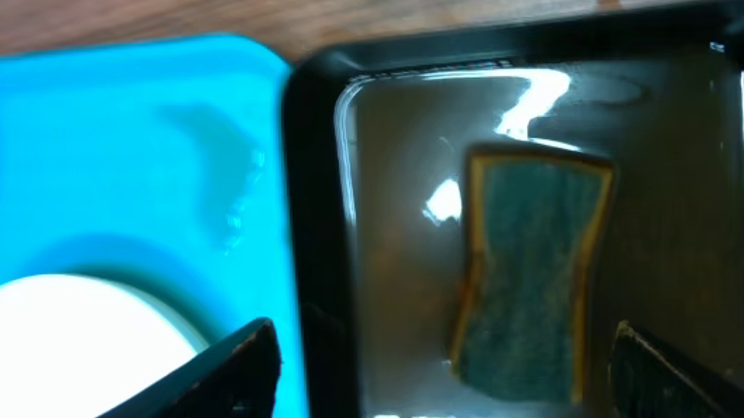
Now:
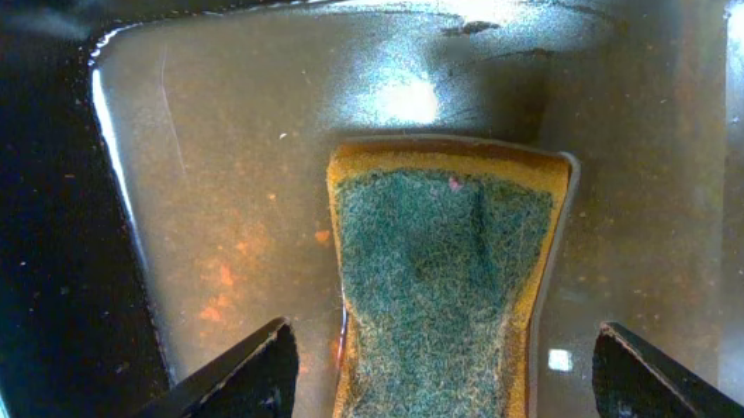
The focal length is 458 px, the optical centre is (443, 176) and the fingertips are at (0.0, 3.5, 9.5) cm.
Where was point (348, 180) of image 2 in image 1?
[488, 164]
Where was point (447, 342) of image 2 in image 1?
[540, 262]
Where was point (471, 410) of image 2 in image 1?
[551, 311]
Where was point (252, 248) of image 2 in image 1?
[413, 214]
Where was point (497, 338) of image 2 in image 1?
[569, 266]
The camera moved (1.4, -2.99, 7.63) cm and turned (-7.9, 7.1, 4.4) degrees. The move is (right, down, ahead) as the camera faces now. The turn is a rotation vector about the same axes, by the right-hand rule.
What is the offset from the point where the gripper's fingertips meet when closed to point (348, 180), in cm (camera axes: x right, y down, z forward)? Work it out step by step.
Match in image 1: (488, 164)
Lens distortion: small
Without the rotation = (488, 164) rotated by (7.9, -7.1, -4.4) degrees = (428, 99)
Disparity in y = 99 − 180 = -81 px
Pixels from centre = 99 − 176 = -77 px
Depth = (focal length × move down − pixels from centre × move ahead) / disparity = (458 × (-2.99) − (-77) × 7.63) / (-81) = (-1369.42 − (-587.51)) / (-81) = -781.91 / (-81) = 9.7 cm
Right of the camera = (x − centre x) × depth / focal length = (348 − 443) × 9.7 / 458 = -2.0 cm
Down from the camera = (y − centre y) × depth / focal length = (180 − 176) × 9.7 / 458 = 0.1 cm
Offset = (right, down, depth) − fingertips = (-2.0, 0.1, 9.7) − (0.0, 3.5, 9.5) = (-2.0, -3.4, 0.2) cm
Would closing now pinch that exact spot? no
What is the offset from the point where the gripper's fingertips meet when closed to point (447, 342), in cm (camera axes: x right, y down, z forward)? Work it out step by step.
Match in image 1: (540, 262)
Lens distortion: small
Without the rotation = (540, 262) rotated by (7.9, -7.1, -4.4) degrees = (485, 192)
Disparity in y = 192 − 342 = -150 px
Pixels from centre = 192 − 176 = 16 px
Depth = (focal length × move down − pixels from centre × move ahead) / disparity = (458 × (-2.99) − 16 × 7.63) / (-150) = (-1369.42 − 122.08) / (-150) = -1491.5 / (-150) = 9.9 cm
Right of the camera = (x − centre x) × depth / focal length = (447 − 443) × 9.9 / 458 = 0.1 cm
Down from the camera = (y − centre y) × depth / focal length = (342 − 176) × 9.9 / 458 = 3.6 cm
Offset = (right, down, depth) − fingertips = (0.1, 3.6, 9.9) − (0.0, 3.5, 9.5) = (0.1, 0.1, 0.4) cm
Would closing now pinch that exact spot? yes
